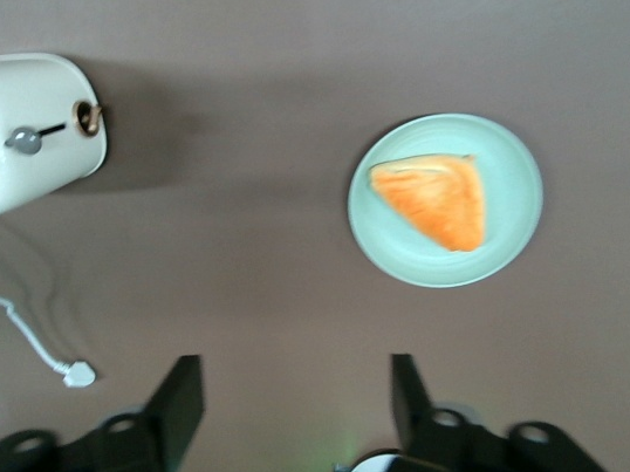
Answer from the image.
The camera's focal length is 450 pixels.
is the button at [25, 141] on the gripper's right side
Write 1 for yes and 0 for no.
0
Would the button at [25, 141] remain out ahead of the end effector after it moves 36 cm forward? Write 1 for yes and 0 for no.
0
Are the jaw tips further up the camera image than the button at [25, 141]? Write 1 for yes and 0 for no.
0
